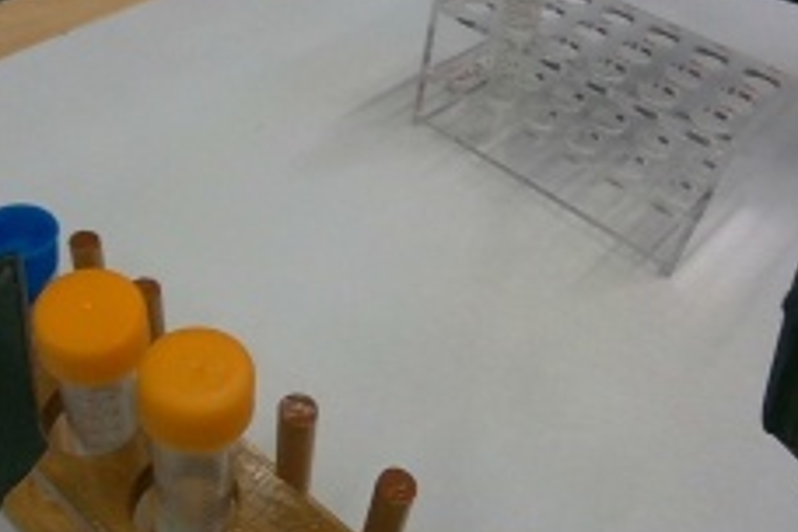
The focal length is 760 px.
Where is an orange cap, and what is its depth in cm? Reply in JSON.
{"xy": [197, 372], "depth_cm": 13.4}
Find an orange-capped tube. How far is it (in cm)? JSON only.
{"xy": [89, 316], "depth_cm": 14.4}
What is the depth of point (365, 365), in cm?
29.4
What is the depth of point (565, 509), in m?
0.256
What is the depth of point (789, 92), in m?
0.325
